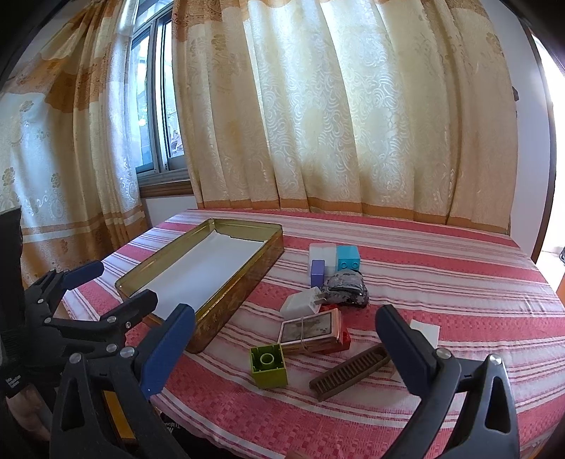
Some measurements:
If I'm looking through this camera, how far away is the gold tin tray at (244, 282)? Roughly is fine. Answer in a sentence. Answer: The camera is 310 mm from the gold tin tray at (244, 282).
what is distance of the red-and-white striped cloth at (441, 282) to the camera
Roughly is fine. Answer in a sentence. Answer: The red-and-white striped cloth at (441, 282) sits about 300 mm away.
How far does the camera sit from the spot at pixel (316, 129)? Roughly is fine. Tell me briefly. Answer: Estimated at 520 mm.
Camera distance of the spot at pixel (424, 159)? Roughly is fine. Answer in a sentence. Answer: It's about 449 mm away.
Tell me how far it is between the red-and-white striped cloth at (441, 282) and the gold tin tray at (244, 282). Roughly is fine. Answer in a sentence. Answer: The distance is about 332 mm.
